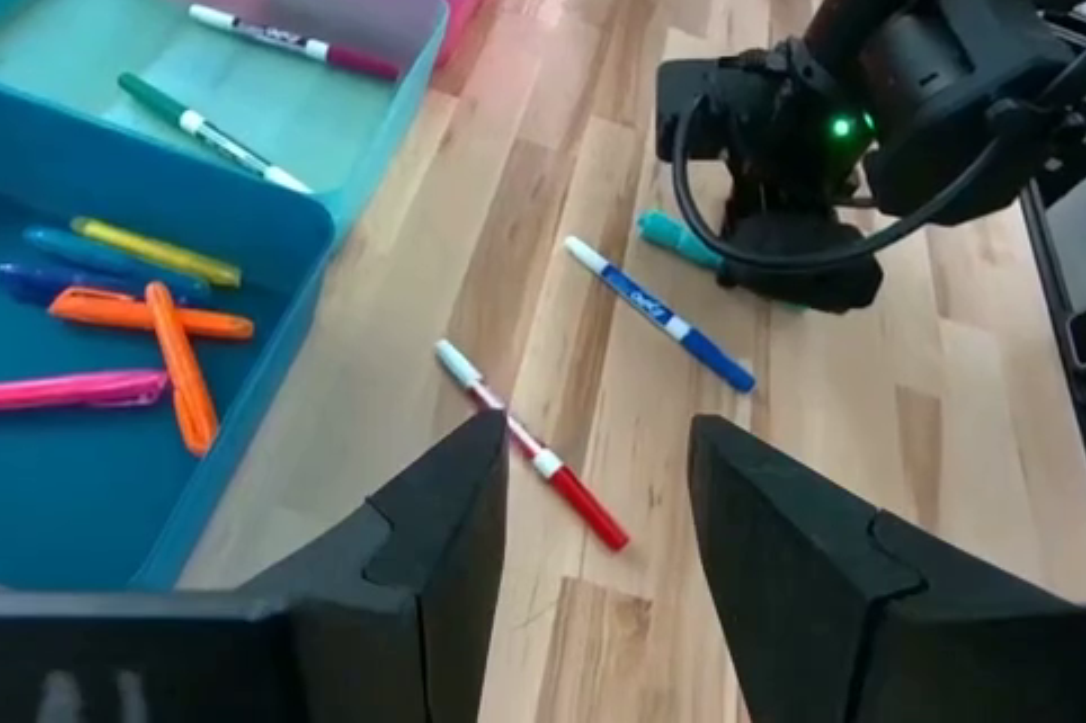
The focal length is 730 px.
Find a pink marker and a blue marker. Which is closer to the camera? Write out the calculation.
Pink marker: pixel (107, 388), depth ≈ 31.7 cm
Blue marker: pixel (683, 332), depth ≈ 41.6 cm
Comparison: 31.7 < 41.6
Answer: pink marker
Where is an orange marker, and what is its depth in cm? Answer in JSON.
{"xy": [197, 420], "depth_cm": 32.1}
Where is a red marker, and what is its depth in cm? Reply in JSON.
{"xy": [548, 462], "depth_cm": 35.7}
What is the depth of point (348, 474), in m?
0.34
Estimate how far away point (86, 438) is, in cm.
31.4
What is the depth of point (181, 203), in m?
0.34
